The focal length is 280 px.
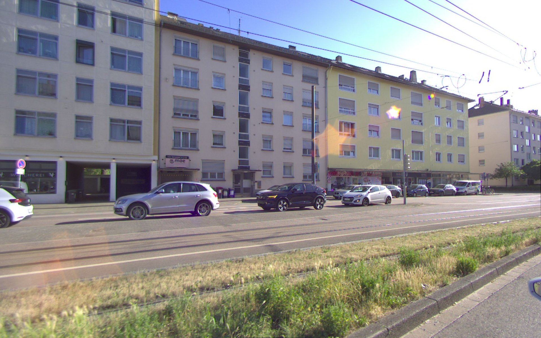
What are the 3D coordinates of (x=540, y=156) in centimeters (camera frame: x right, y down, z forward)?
(6072, -316, 6286)

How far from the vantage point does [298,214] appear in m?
11.4

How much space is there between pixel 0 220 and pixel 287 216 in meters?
9.55

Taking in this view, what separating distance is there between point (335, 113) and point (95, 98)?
24898 millimetres

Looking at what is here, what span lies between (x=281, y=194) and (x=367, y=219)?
6291 millimetres

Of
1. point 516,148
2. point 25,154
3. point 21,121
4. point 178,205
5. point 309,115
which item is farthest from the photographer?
point 516,148

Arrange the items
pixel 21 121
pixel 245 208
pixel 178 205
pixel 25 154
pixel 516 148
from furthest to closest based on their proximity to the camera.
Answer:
pixel 516 148
pixel 21 121
pixel 25 154
pixel 245 208
pixel 178 205

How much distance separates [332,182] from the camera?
39865 millimetres

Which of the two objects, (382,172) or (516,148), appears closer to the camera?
(382,172)

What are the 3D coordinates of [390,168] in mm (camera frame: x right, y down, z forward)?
(15676, -294, 36941)

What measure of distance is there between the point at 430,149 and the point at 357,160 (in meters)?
15.6

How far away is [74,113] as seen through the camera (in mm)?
21356

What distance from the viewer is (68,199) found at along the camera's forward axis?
19.4 m

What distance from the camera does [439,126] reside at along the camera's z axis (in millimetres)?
44537

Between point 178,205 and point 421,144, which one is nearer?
point 178,205

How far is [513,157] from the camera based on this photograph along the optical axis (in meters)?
57.0

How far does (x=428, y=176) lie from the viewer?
42.8m

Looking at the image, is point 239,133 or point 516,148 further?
point 516,148

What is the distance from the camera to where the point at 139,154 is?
23.6 m

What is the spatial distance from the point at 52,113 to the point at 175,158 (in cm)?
929

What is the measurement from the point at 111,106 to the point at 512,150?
7052 cm

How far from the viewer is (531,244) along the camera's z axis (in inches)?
222

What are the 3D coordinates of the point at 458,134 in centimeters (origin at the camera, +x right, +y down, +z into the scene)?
(3161, -598, 4706)
